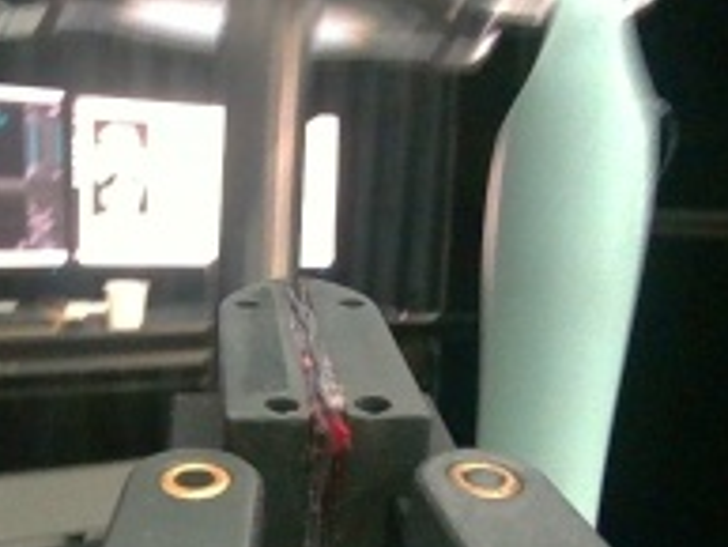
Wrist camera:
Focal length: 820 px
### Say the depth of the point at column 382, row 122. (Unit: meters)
I'd estimate 2.486 meters.

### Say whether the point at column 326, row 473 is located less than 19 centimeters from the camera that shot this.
Yes.

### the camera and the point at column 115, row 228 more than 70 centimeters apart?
Yes.

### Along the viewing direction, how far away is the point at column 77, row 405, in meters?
I'd say 1.907 meters.

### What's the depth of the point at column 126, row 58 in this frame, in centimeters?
200.7 centimeters from the camera.

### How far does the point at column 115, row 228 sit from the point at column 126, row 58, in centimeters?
It comes to 60.0 centimeters.

